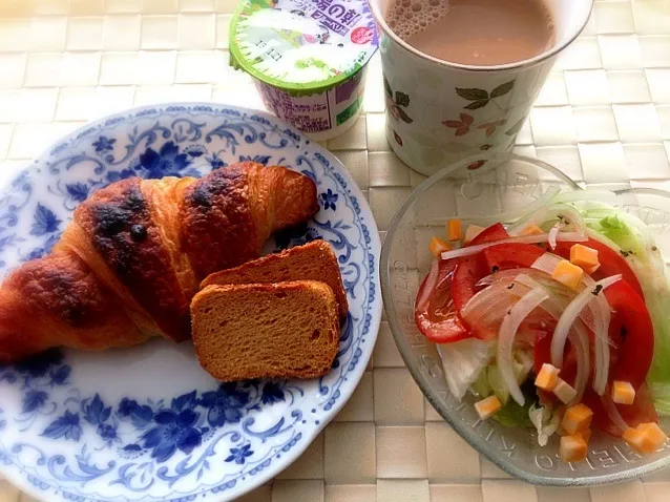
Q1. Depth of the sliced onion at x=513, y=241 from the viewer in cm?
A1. approximately 39.5 cm

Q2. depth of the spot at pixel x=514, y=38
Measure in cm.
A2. approximately 40.0 cm

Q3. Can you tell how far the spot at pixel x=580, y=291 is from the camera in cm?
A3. approximately 37.4 cm

